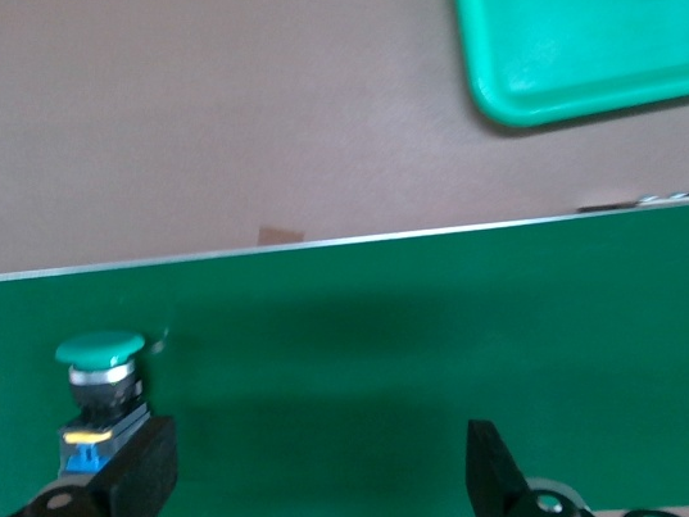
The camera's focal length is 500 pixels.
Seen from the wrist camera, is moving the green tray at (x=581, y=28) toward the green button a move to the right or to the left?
left
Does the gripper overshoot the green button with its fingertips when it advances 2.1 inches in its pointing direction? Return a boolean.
false
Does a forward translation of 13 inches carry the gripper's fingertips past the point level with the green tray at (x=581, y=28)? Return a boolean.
true
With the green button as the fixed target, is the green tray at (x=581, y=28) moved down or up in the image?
down
